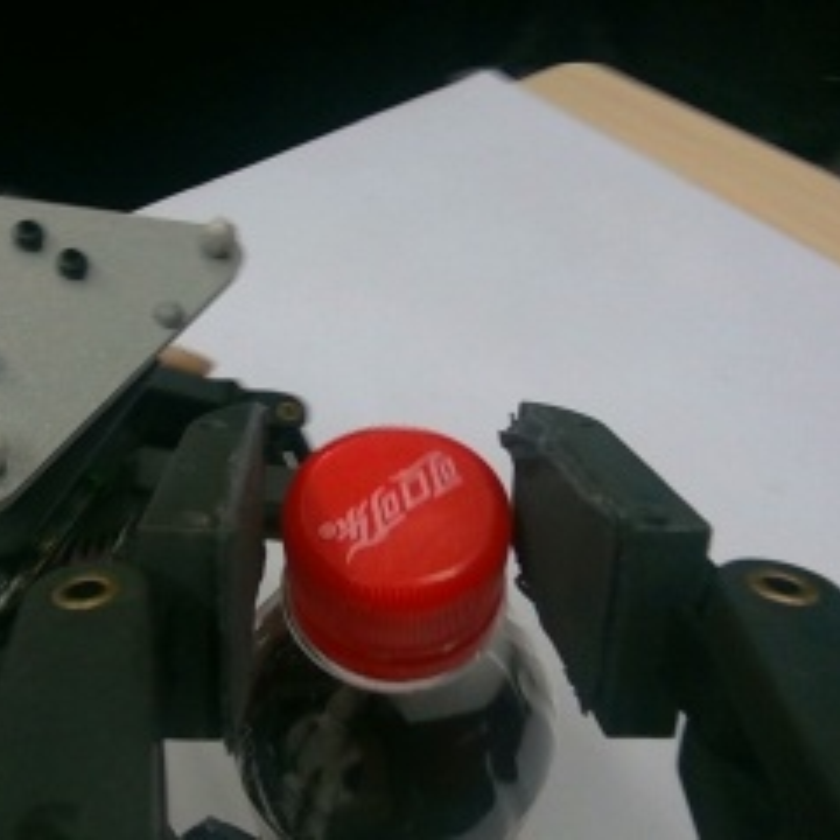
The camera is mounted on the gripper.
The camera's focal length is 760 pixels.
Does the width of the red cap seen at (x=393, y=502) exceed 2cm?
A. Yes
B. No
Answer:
A
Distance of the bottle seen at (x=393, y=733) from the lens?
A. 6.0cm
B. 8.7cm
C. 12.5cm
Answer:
C
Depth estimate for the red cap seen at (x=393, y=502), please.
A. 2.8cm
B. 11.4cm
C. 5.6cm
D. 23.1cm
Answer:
B
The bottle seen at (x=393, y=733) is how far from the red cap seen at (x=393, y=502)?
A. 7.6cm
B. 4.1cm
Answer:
B
